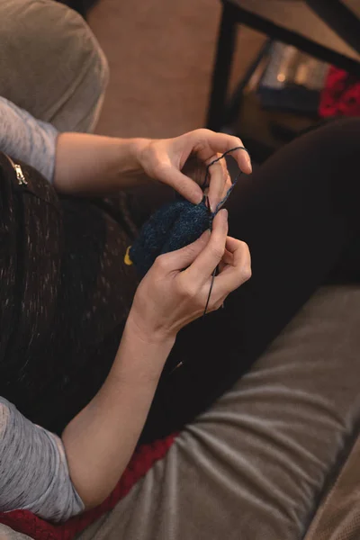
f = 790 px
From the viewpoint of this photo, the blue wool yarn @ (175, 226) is 83.1 centimeters away.
